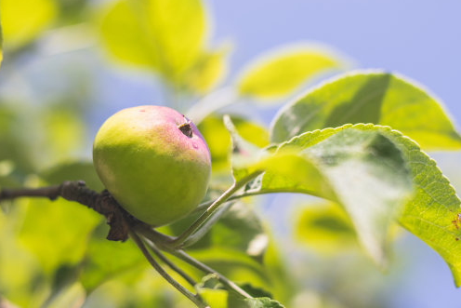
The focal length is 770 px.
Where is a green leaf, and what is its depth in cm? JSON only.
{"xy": [369, 108], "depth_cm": 28.8}
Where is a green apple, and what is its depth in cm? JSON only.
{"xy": [152, 163], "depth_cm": 23.7}
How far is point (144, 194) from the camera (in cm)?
24.0
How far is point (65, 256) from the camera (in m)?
0.378
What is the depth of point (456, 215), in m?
0.239
